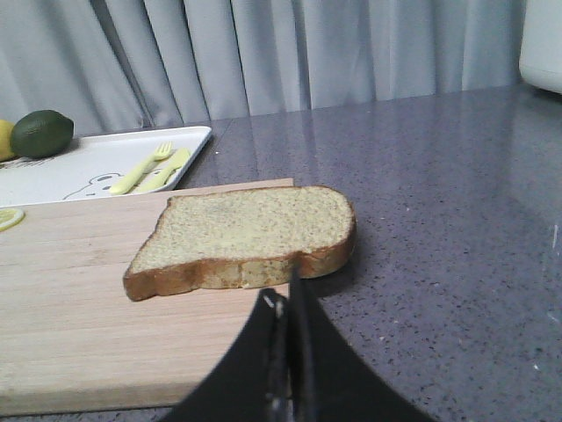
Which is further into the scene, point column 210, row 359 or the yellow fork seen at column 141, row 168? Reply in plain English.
Looks like the yellow fork seen at column 141, row 168.

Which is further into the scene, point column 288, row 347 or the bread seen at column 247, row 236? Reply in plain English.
Looks like the bread seen at column 247, row 236.

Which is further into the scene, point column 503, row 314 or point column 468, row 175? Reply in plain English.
Looks like point column 468, row 175.

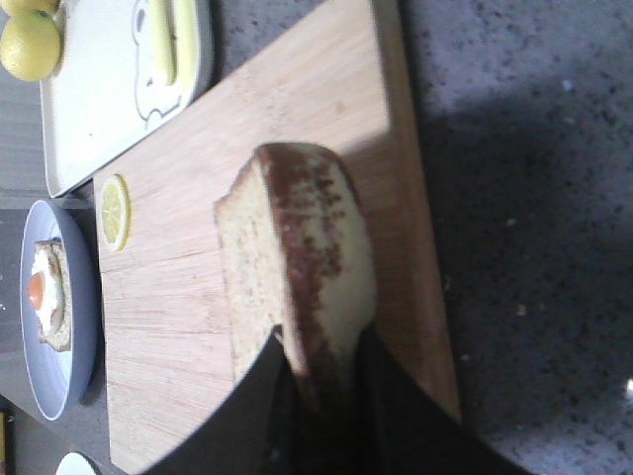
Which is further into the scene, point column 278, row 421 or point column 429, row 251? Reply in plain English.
Looks like point column 429, row 251.

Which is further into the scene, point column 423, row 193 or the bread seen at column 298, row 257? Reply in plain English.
Looks like point column 423, row 193.

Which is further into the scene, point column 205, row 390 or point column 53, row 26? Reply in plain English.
Looks like point column 53, row 26.

